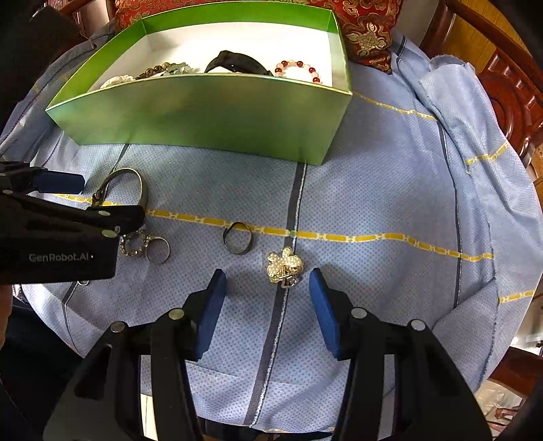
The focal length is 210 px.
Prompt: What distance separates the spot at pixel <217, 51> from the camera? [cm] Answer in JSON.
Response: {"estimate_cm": 20.5}

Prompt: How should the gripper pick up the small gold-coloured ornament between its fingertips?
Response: Close the fingertips slowly and gently around its sides so it isn't crushed or flicked away.

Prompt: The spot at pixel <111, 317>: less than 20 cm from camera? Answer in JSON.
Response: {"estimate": true}

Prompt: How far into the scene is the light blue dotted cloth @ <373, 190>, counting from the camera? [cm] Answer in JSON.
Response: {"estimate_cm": 14.6}

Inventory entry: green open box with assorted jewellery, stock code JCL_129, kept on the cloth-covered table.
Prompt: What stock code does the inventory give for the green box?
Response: The stock code for the green box is JCL_129.

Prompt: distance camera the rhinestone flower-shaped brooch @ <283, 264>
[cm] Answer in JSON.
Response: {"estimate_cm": 12.3}

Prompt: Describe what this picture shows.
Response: A black robot gripper reaches over a blue-grey patterned cloth with rings and a small shiny ornament on it, near an open green box holding jewellery.

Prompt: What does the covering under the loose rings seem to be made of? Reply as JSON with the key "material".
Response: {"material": "fabric"}

